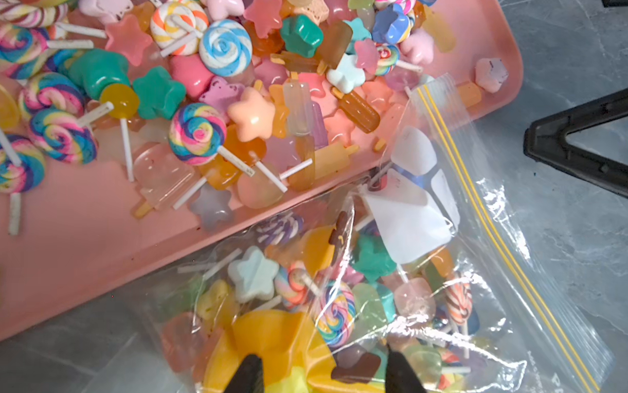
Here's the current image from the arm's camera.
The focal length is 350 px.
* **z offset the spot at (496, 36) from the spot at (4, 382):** 0.10 metres
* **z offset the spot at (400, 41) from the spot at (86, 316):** 0.06 metres
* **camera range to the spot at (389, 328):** 0.16 metres
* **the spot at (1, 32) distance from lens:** 0.14 metres
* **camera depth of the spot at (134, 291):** 0.17 metres
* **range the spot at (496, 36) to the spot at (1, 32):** 0.29 metres
